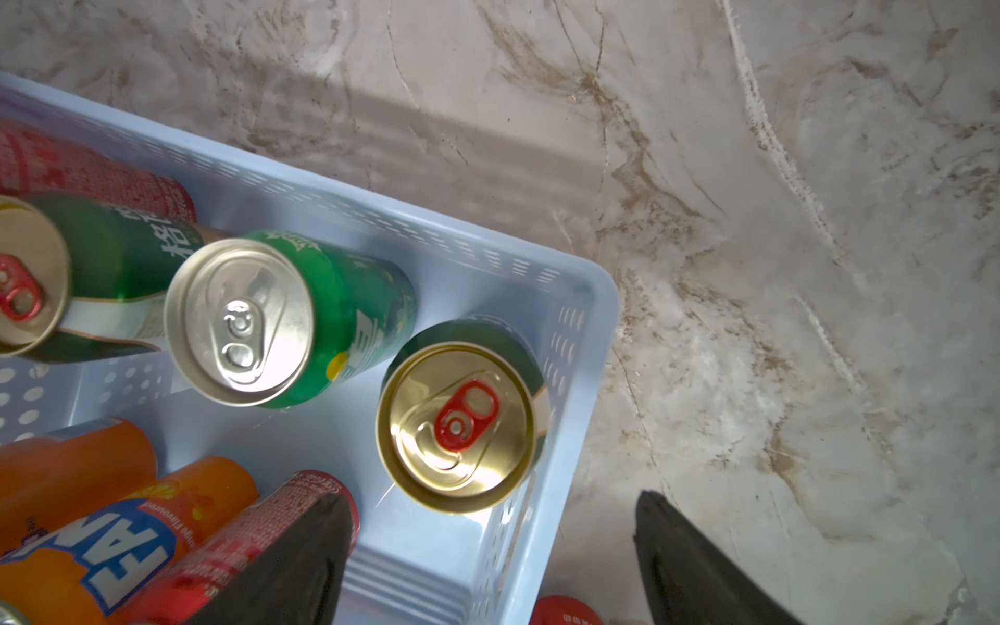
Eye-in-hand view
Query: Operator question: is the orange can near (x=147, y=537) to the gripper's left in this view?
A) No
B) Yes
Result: B
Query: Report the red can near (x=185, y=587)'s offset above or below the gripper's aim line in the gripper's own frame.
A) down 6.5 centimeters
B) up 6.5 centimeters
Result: A
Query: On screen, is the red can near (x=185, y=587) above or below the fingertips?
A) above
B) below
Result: B
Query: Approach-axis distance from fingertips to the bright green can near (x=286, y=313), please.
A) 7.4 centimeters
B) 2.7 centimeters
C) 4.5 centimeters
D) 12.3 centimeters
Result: C
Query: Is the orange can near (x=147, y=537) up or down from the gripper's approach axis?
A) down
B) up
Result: A
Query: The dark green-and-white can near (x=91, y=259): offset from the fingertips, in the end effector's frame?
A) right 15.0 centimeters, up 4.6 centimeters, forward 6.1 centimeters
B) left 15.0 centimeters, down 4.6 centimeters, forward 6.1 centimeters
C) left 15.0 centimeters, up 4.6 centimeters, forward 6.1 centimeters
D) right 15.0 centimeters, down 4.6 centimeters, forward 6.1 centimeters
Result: C
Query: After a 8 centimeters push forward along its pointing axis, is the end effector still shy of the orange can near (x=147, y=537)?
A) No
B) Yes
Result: A
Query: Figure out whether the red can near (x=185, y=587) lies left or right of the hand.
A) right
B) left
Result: B
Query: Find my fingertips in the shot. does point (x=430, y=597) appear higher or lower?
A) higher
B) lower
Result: B
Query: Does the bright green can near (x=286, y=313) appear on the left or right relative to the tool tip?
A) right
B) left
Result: B
